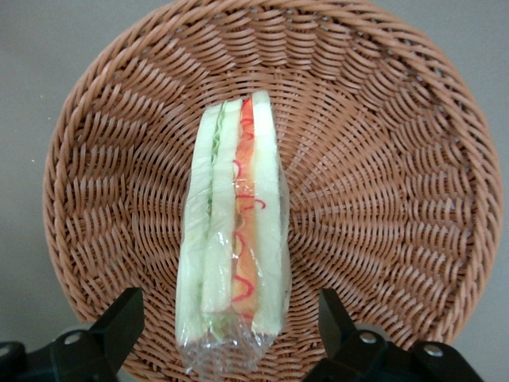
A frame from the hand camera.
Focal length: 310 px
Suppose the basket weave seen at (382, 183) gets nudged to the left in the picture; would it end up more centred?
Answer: yes
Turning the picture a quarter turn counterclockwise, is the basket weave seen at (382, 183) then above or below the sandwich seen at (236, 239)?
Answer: above
